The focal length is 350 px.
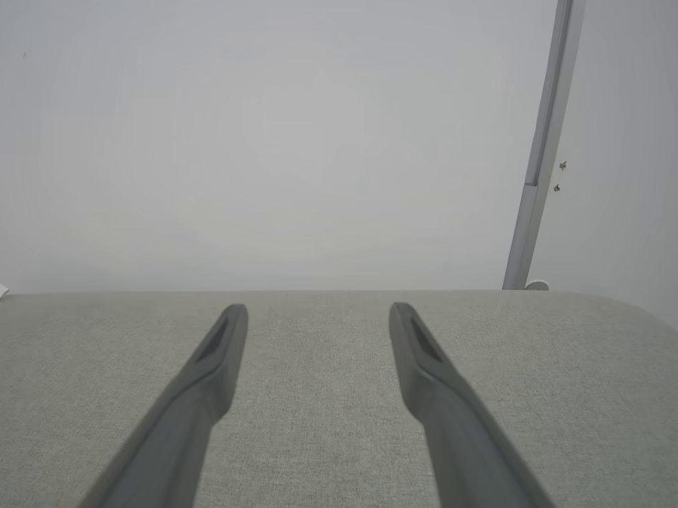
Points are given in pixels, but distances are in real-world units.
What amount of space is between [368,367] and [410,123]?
367 millimetres

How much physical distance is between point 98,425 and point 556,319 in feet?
1.512

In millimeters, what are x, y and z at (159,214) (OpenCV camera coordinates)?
(-311, -68, 587)

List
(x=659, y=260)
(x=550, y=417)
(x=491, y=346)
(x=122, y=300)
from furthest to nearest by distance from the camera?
(x=659, y=260)
(x=122, y=300)
(x=491, y=346)
(x=550, y=417)

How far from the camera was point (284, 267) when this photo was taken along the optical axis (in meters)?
0.625

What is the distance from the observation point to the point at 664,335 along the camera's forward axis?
383mm

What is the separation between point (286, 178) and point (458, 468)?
532 mm

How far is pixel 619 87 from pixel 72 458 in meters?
0.801

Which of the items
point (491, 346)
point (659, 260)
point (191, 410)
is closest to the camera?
point (191, 410)

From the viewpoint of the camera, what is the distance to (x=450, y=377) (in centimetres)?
7.8

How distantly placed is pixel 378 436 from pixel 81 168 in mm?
613

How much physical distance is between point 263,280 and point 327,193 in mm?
200

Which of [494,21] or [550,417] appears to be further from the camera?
[494,21]

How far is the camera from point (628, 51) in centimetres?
52.2

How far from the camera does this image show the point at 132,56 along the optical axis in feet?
1.578

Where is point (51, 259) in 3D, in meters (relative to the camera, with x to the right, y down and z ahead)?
(-0.554, 0.011, 0.625)

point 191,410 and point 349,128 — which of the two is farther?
point 349,128

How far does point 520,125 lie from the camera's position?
52.3 centimetres

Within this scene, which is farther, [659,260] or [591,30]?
[659,260]

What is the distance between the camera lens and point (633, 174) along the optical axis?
0.605 metres

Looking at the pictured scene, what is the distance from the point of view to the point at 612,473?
0.786 ft

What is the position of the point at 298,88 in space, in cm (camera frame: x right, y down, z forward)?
(-5.8, -24.0, 50.3)

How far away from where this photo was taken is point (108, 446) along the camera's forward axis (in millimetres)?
249
